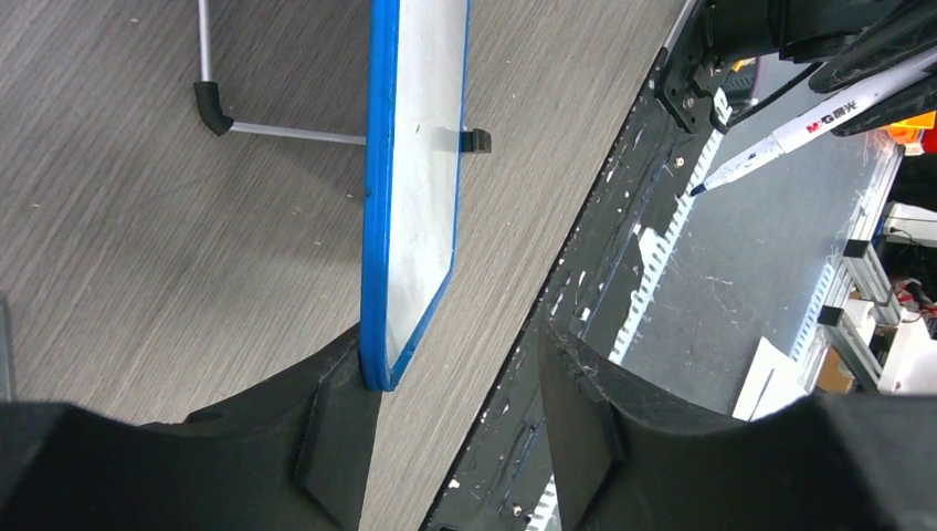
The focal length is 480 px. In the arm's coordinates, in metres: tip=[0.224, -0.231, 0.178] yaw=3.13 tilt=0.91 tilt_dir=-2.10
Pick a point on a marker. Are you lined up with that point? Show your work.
Marker: at (860, 96)
Spot straight below the gripper: (416, 309)
Gap right in the picture ≈ 0.122 m
Gap up in the picture ≈ 0.073 m
Picture right, in the arm's axes = (cos(yaw), sin(yaw)) = (cos(3.13), sin(3.13)) = (-1.000, 0.012)
Picture up, in the arm's axes = (-sin(yaw), cos(yaw)) = (-0.012, -1.000)
Move = gap right × picture right + gap up × picture up = 0.122 × (-1.000, 0.012) + 0.073 × (-0.012, -1.000) = (-0.123, -0.072) m
New position = tip + move = (0.224, -0.231) + (-0.123, -0.072) = (0.101, -0.303) m
Distance to move = √((-0.123)² + (-0.072)²) = 0.143 m
Lined up (within 0.02 m)? 0.143 ≥ 0.02, so no
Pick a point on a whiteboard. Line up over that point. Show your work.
Whiteboard: at (391, 292)
Spot straight below the gripper: (416, 309)
Gap right in the picture ≈ -0.031 m
Gap up in the picture ≈ 0.017 m
Picture right, in the arm's axes = (cos(yaw), sin(yaw)) = (cos(3.13), sin(3.13)) = (-1.000, 0.012)
Picture up, in the arm's axes = (-sin(yaw), cos(yaw)) = (-0.012, -1.000)
Move = gap right × picture right + gap up × picture up = -0.031 × (-1.000, 0.012) + 0.017 × (-0.012, -1.000) = (0.031, -0.017) m
New position = tip + move = (0.224, -0.231) + (0.031, -0.017) = (0.255, -0.248) m
Distance to move = √(0.031² + (-0.017)²) = 0.035 m
Lined up already (within 0.02 m)? 0.035 ≥ 0.02, so no
